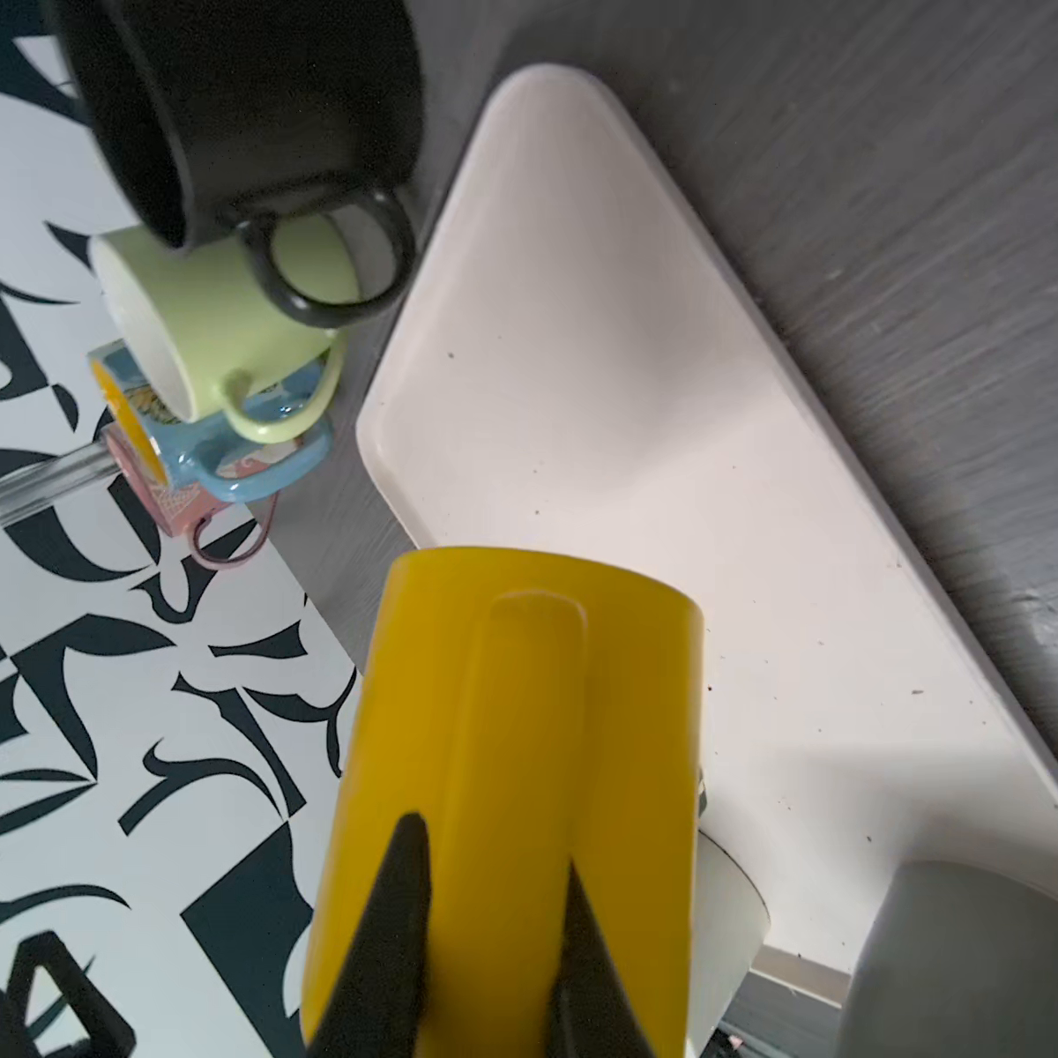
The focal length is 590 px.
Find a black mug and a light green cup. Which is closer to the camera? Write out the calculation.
Black mug: at (255, 104), depth ≈ 18.8 cm
Light green cup: at (213, 343), depth ≈ 26.5 cm
Depths: 18.8 < 26.5
Closer to the camera: black mug
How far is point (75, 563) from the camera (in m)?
0.711
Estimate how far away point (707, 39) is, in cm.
14.9
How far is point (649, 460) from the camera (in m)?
0.228
